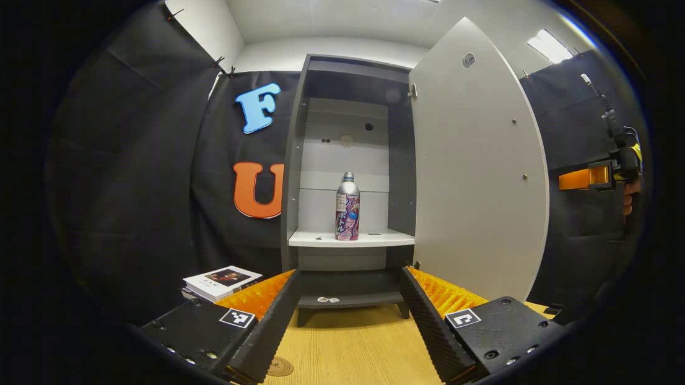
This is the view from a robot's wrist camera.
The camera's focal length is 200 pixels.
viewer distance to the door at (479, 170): 0.294 m.
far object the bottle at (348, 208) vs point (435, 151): The bottle at (348, 208).
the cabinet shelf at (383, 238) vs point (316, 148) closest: The cabinet shelf at (383, 238).
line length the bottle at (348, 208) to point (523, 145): 0.412 m.
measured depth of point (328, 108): 0.757 m.
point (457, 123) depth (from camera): 0.344 m.
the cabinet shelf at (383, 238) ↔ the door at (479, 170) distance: 0.325 m.
